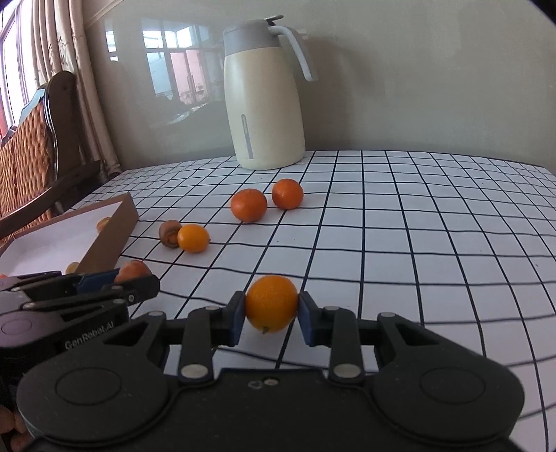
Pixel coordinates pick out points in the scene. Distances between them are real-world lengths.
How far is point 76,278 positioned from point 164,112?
0.574 m

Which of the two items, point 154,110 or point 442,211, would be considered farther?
point 154,110

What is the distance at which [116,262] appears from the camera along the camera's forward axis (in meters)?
0.277

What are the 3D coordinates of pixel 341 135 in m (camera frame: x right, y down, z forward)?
(0.142, -0.207, 0.495)

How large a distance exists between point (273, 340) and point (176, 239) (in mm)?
168

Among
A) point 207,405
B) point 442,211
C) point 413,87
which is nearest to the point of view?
point 207,405

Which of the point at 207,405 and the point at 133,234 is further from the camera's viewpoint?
the point at 133,234

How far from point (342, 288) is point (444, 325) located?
86mm

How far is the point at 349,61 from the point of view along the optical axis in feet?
1.326

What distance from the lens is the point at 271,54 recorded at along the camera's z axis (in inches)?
13.51

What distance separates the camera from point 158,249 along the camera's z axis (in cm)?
28.6

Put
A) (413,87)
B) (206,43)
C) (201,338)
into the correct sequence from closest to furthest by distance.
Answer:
(201,338)
(413,87)
(206,43)

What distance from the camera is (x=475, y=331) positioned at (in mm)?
131

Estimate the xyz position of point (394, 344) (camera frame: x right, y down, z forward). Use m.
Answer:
(0.036, 0.032, 0.066)

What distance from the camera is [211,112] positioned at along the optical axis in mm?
550

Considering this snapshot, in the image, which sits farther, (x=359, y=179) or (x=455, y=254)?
(x=359, y=179)

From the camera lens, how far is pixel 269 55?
1.124 ft

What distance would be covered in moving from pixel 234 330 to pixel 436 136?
53.7 cm

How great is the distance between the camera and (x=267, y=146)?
41.6 centimetres

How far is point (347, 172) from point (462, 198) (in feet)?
0.598

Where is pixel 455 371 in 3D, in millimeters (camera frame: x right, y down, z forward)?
(47, 35, 48)

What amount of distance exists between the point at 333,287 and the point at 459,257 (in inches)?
4.96

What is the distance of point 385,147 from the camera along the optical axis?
478 millimetres
